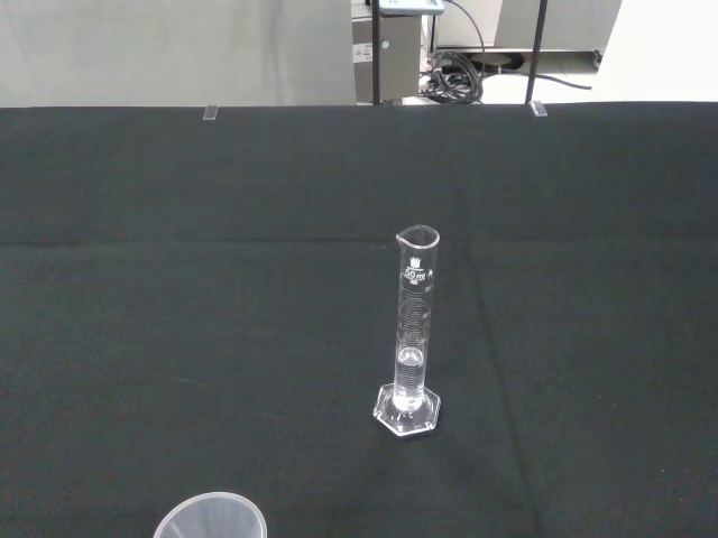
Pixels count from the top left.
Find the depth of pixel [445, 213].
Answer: About 0.847 meters.
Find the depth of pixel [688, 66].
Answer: About 1.354 meters.
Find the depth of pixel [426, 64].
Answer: About 2.752 meters.
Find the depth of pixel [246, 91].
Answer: About 2.156 meters.
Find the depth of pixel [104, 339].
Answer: About 0.681 meters.
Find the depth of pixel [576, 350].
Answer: About 0.675 meters.
